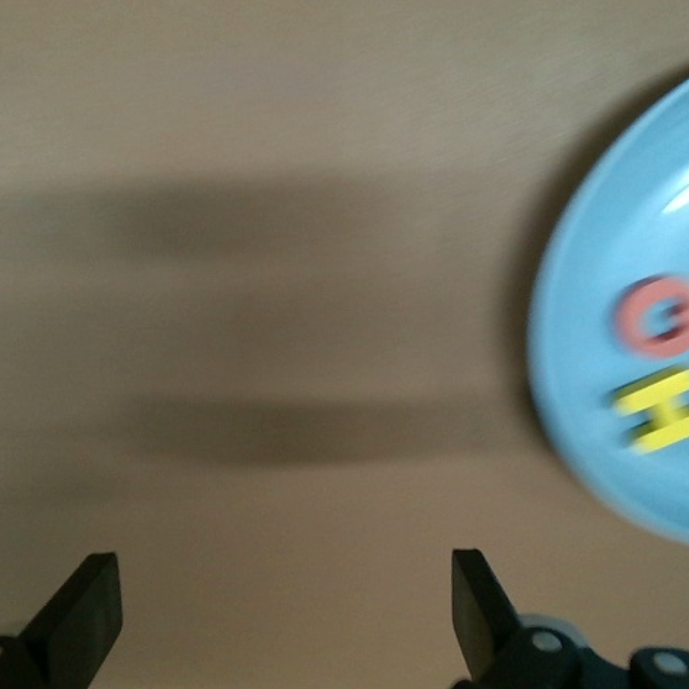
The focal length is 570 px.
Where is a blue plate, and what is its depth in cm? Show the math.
Pixel: (660, 320)
Edges: (659, 102), (659, 530)
Apparent size = 530 - 102 = 428 px
Physical size ≈ 16.3 cm
Distance from the camera = focal length · physical size / apparent size = 570 · 16.3 / 428 = 21.7 cm
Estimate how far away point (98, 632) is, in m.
0.134
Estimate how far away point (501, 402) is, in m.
0.245
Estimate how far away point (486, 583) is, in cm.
12.8
